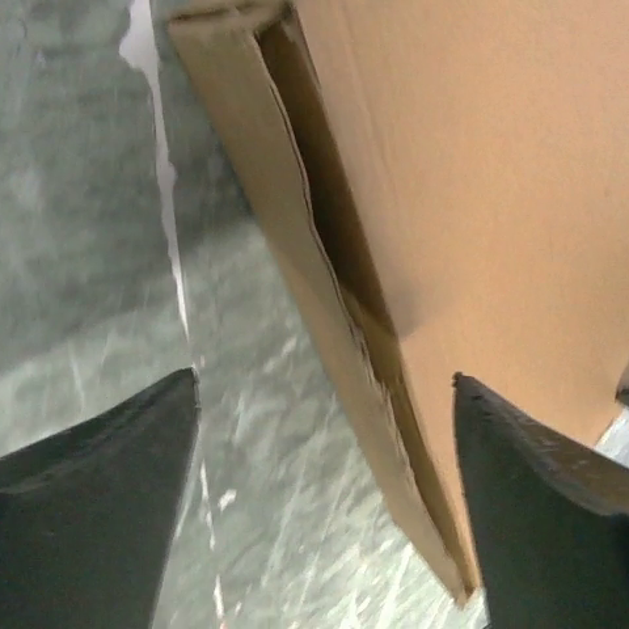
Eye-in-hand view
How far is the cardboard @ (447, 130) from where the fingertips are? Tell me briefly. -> About 7.5 cm from the cardboard.
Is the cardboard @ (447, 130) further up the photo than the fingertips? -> Yes.
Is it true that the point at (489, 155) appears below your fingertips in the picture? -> No.
